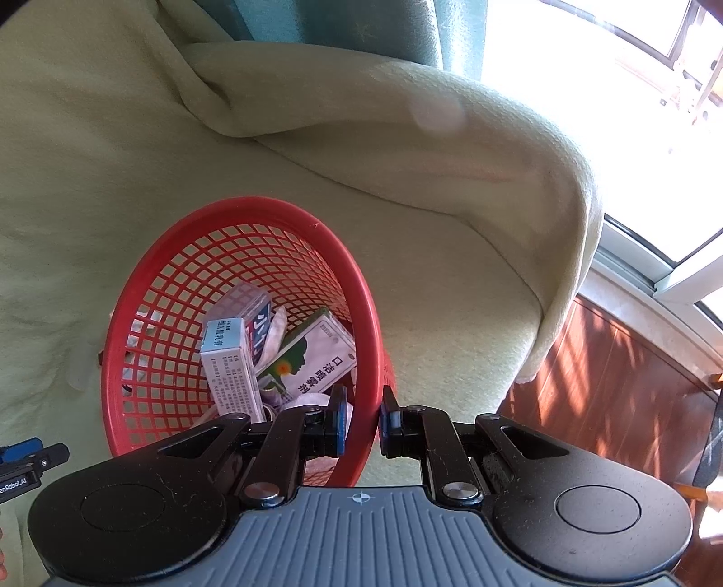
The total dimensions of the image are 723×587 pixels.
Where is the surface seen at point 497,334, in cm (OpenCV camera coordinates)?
(14.4, 2.6, 33.3)

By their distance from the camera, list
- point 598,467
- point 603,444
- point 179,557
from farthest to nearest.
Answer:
point 603,444 → point 598,467 → point 179,557

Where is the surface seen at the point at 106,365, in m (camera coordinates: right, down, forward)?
(-0.151, 0.033, 0.156)

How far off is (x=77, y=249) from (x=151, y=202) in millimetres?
135

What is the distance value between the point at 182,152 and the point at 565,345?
0.86 meters

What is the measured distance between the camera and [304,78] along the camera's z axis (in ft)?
0.90

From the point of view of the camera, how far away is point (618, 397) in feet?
2.08

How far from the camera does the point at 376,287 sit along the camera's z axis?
348 mm

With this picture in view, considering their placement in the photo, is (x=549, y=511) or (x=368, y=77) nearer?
(x=549, y=511)

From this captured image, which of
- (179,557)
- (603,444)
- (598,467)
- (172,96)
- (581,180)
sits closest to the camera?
(179,557)

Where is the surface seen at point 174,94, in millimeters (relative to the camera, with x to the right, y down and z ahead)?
(-252, -291, 332)

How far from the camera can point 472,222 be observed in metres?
0.36

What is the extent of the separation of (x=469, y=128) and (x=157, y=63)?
1.265 feet

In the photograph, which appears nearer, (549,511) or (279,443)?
(549,511)

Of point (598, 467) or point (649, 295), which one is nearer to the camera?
point (598, 467)

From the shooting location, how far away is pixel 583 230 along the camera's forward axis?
0.807 feet

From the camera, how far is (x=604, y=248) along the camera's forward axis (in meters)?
0.72

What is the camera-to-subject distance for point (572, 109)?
0.48m

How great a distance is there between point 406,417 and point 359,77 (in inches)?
11.28

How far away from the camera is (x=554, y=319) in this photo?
0.34 meters

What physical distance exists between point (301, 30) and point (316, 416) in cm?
46.2

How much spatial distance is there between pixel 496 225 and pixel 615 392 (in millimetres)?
645

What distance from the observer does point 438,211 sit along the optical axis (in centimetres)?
36.6
